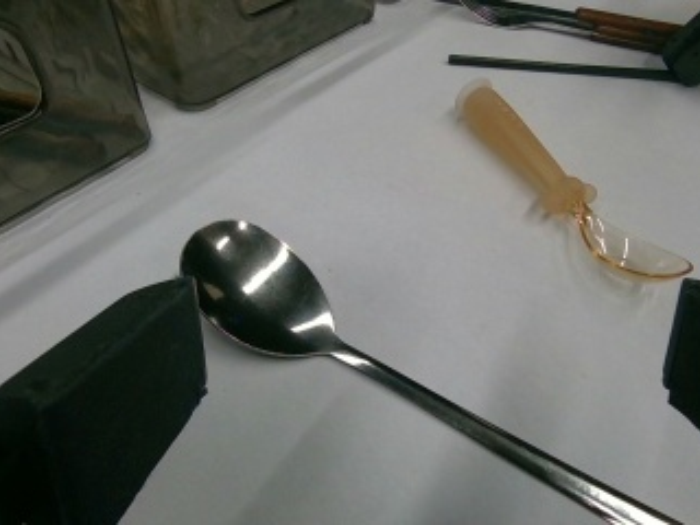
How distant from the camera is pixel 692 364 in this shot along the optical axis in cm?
7.1

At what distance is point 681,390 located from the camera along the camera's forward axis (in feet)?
0.240

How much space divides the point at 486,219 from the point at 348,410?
9.7cm

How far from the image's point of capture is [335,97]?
0.781 ft

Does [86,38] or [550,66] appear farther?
[550,66]

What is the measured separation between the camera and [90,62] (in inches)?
6.56

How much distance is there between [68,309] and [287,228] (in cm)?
7.3

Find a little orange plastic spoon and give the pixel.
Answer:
(572,197)

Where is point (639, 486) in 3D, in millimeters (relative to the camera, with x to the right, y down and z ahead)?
(80, 62, 123)

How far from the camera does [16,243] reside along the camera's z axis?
0.168 meters

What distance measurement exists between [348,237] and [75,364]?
0.408 feet

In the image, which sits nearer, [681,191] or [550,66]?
[681,191]

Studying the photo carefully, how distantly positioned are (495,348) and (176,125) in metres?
0.164

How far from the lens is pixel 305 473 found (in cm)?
12.4

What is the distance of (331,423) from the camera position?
0.434 feet

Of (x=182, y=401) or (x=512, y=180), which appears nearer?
(x=182, y=401)

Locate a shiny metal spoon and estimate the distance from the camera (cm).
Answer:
(265, 296), 14.4 cm

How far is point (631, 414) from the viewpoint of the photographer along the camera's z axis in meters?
0.137

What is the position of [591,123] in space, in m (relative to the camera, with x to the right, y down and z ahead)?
(0.128, -0.074, 0.240)
